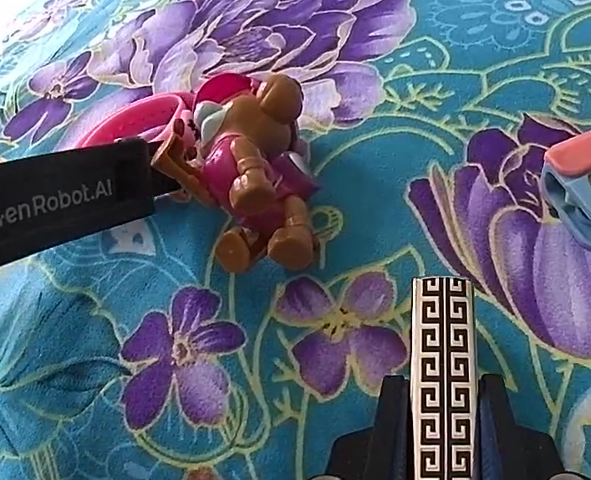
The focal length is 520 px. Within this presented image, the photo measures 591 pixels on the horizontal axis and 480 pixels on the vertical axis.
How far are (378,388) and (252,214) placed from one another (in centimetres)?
6.0

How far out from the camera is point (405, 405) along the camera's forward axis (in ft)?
0.343

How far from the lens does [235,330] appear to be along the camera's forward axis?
0.516 ft

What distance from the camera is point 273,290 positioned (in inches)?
6.42

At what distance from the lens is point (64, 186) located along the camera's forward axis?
104 millimetres

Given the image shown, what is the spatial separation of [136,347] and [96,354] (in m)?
0.018

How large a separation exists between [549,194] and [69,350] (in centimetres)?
17.7

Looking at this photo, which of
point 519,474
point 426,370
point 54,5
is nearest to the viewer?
point 519,474

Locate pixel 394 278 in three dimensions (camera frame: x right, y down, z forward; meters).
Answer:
(0.030, 0.012, 0.155)

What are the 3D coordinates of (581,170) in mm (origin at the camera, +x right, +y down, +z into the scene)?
(87, -23, 139)

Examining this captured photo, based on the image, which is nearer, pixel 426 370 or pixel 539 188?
pixel 426 370

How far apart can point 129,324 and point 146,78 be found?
14.7cm

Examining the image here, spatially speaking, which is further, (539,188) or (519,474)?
(539,188)

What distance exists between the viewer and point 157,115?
213 mm

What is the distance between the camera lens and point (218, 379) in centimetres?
14.9

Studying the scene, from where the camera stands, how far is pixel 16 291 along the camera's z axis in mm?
197

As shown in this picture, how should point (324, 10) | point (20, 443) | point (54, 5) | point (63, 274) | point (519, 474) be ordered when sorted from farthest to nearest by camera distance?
point (54, 5)
point (324, 10)
point (63, 274)
point (20, 443)
point (519, 474)

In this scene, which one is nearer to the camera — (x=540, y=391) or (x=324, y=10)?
(x=540, y=391)

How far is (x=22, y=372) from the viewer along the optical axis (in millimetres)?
172

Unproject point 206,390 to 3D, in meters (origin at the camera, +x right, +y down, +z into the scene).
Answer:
(-0.028, 0.044, 0.148)

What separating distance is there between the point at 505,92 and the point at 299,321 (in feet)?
0.398

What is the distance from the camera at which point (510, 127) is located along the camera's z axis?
178 millimetres

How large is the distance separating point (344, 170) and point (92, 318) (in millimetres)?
107
